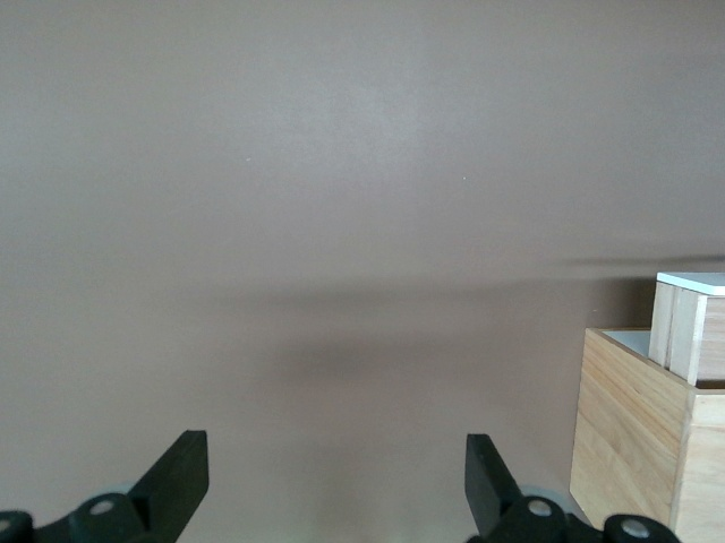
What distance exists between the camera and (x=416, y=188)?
0.56m

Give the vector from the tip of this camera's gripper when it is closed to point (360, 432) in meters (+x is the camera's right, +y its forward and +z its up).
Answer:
(0.003, 0.456, -0.159)

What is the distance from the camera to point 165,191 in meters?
0.55

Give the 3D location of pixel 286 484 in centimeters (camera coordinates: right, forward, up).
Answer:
(-11.6, 63.6, -30.4)

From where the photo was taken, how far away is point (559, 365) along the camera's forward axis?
607 millimetres

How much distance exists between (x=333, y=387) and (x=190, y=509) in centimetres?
47.4

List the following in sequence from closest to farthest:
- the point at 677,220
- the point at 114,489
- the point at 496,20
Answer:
the point at 496,20 < the point at 677,220 < the point at 114,489

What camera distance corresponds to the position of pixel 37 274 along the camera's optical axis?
0.57 m

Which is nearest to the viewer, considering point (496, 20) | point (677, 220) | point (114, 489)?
point (496, 20)

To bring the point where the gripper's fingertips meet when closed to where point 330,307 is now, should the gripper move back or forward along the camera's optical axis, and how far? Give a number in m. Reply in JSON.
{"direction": "forward", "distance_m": 0.420}

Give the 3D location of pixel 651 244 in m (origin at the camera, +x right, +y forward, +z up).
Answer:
(0.378, 0.576, 0.042)

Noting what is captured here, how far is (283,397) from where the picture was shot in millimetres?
607

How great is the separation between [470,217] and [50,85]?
0.54 m

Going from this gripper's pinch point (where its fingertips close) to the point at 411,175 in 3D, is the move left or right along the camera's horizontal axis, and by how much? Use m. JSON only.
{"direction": "right", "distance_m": 0.068}

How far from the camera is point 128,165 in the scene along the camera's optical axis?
546 mm

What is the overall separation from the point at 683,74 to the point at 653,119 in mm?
60

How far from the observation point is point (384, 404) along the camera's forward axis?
612mm

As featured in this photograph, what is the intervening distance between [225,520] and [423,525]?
29.4 centimetres

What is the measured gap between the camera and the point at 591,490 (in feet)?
1.89

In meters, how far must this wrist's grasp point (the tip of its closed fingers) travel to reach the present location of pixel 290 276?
0.42

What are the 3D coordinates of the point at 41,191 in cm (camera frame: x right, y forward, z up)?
(-41.1, 55.0, 10.7)

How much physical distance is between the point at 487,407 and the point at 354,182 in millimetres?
361

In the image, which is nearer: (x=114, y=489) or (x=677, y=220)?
(x=677, y=220)

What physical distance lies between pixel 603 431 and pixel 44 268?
2.465ft

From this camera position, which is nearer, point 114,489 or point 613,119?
point 613,119

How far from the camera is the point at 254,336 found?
590 millimetres

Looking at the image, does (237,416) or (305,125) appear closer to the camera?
(305,125)
